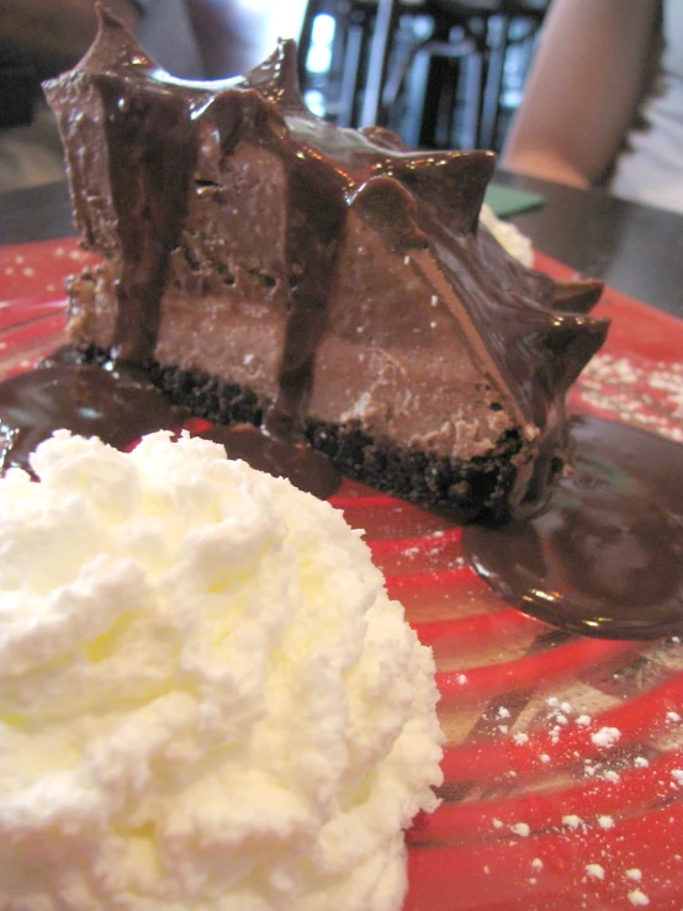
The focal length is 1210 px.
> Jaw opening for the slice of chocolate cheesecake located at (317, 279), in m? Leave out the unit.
0.065
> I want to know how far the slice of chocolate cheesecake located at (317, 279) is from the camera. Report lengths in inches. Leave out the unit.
9.4
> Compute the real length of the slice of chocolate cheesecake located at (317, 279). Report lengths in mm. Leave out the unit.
125
